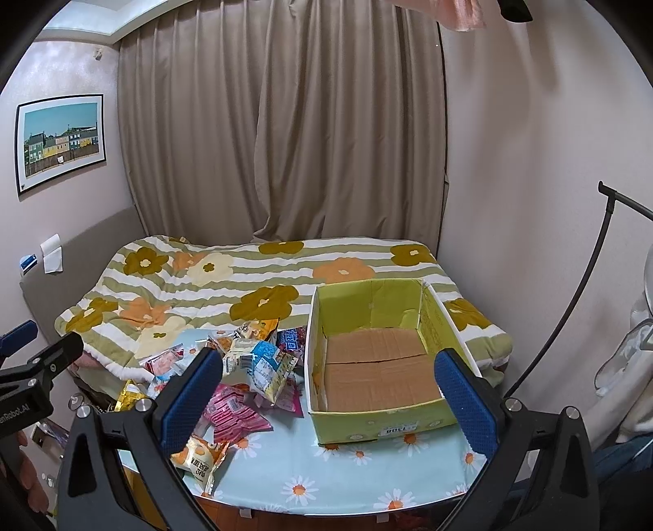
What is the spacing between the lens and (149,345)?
0.73m

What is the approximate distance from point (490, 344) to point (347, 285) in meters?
0.51

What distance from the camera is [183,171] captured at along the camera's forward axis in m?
1.41

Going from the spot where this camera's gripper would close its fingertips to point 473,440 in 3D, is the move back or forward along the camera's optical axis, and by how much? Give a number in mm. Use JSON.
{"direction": "back", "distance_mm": 57}

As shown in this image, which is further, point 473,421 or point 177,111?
point 177,111

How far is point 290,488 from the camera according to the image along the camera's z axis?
0.28 meters

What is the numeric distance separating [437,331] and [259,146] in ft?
4.28

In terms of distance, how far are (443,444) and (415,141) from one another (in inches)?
58.89

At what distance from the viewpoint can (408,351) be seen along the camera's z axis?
514 mm

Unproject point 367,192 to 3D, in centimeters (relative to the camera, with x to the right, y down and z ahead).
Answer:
(24.5, -53.5, 147.6)

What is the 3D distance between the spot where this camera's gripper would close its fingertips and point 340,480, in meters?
0.32

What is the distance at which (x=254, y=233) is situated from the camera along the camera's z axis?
1614mm

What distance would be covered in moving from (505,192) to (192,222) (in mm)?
1931

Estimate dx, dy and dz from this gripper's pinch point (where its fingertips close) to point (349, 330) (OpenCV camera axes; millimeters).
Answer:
(52, 85, 453)

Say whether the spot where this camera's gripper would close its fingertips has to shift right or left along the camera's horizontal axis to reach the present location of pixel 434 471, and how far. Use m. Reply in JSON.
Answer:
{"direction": "right", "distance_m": 0.170}

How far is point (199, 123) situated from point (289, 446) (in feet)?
5.62

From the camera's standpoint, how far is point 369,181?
1.43 meters

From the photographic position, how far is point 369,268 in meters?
1.23

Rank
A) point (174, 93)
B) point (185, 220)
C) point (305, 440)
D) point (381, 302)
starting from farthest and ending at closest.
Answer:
point (185, 220) → point (174, 93) → point (381, 302) → point (305, 440)

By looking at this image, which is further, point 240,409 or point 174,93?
point 174,93

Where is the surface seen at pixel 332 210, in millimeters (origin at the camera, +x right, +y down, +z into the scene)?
(30, -434, 1551)

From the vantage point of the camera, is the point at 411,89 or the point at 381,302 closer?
the point at 381,302

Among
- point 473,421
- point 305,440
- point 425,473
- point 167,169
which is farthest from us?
point 167,169

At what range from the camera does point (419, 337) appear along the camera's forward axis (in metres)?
0.54

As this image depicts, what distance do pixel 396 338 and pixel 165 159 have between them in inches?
71.20

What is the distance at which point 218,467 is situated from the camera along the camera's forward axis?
0.29 meters

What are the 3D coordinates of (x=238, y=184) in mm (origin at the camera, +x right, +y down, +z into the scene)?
(-582, -614, 1474)
